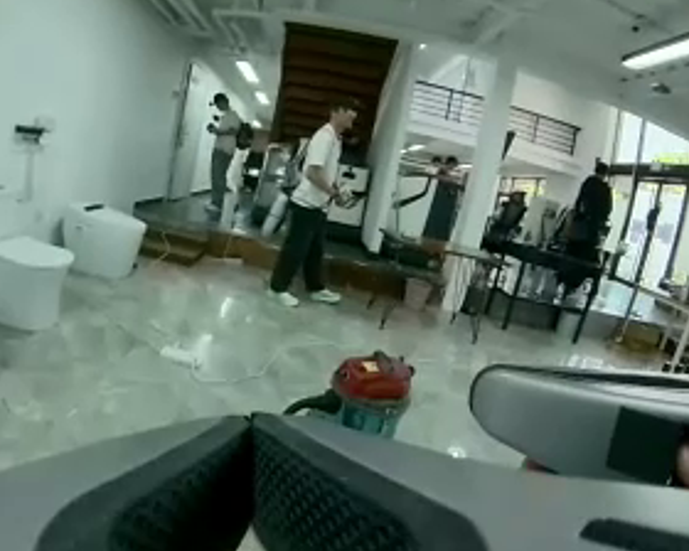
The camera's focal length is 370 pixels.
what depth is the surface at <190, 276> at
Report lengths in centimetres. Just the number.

317

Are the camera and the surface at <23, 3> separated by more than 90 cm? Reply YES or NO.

YES

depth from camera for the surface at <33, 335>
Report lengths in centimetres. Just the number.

156

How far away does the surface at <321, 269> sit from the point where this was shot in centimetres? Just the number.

346

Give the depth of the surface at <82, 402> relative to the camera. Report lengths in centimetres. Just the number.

131

